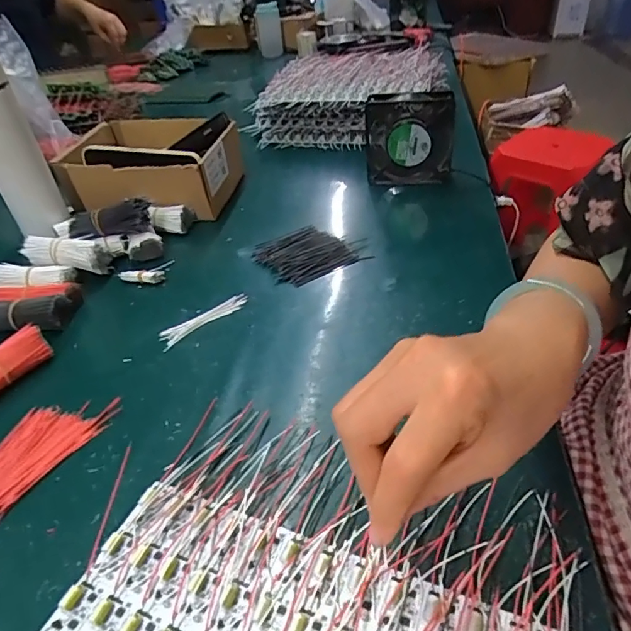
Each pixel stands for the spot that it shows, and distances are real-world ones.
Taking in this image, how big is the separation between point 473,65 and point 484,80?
70mm

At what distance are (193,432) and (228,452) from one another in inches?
1.63

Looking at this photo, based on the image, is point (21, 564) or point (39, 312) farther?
point (39, 312)

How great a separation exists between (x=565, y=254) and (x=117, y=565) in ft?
1.236

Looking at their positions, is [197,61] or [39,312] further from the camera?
[197,61]

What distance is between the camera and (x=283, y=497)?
33.7cm

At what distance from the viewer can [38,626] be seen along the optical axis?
0.288 meters

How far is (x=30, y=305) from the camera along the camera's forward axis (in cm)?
49.7

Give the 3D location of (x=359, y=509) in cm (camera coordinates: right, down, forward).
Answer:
(2.9, 12.8, 31.7)

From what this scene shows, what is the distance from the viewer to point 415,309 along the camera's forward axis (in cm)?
48.0

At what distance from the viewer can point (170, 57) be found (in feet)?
4.744

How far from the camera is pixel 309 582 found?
0.952ft

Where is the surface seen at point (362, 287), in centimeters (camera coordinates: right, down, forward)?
(5.1, -3.1, 51.4)

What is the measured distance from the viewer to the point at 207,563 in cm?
30.4

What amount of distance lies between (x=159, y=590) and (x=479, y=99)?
6.283 feet

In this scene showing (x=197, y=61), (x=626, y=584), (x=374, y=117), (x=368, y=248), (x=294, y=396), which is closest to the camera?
(x=626, y=584)

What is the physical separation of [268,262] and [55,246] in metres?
0.241

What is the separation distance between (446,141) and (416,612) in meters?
0.577

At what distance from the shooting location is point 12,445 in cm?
38.9

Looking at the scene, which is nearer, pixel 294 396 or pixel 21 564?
pixel 21 564

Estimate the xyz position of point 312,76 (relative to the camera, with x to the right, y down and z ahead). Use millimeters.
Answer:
(-4, -450, 891)

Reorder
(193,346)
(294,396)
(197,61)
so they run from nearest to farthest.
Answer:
(294,396), (193,346), (197,61)

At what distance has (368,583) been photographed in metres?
0.282
